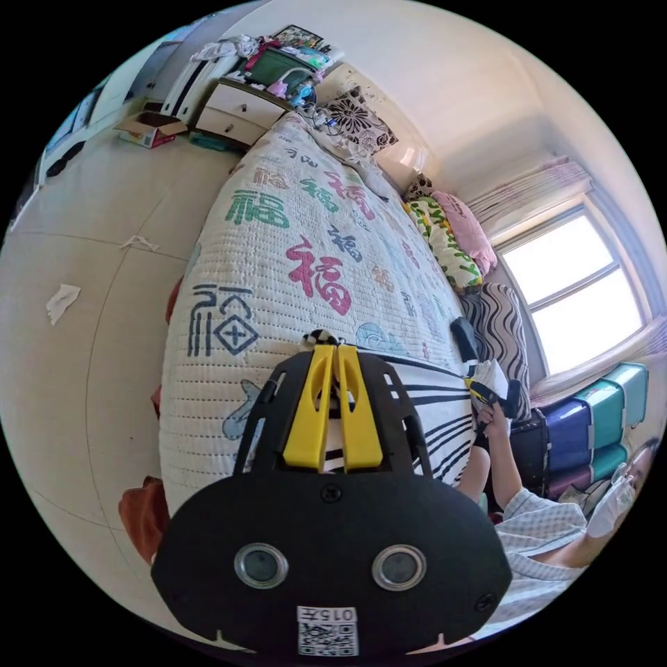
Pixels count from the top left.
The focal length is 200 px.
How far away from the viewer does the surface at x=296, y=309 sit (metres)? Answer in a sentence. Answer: The distance from the camera to the surface at x=296, y=309 is 0.229 metres.
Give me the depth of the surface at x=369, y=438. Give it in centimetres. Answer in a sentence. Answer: Along the camera's viewing axis, the surface at x=369, y=438 is 6.8 centimetres out.
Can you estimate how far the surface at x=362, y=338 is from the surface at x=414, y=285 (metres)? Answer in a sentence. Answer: The straight-line distance between the surface at x=414, y=285 and the surface at x=362, y=338 is 0.418 metres.
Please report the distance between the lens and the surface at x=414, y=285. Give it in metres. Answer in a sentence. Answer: The camera is separated from the surface at x=414, y=285 by 0.614 metres.
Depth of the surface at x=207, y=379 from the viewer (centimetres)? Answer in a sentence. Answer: From where the picture was taken, the surface at x=207, y=379 is about 14.8 centimetres away.
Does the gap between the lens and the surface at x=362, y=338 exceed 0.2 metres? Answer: yes
